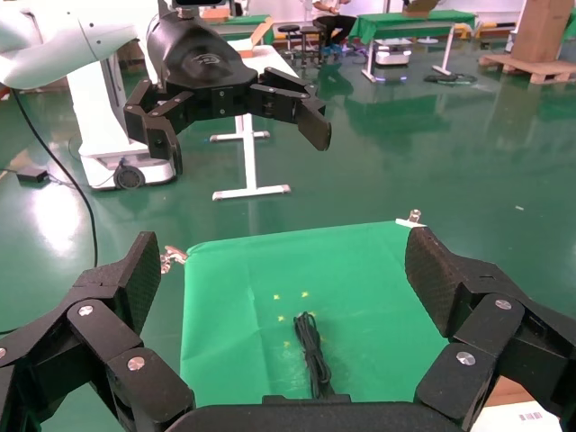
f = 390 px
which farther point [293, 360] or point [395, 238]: point [395, 238]
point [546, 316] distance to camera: 10.2cm
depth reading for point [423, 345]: 71.9cm
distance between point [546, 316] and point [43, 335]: 12.3cm
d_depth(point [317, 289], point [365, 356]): 15.0cm
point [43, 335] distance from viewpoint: 8.8cm
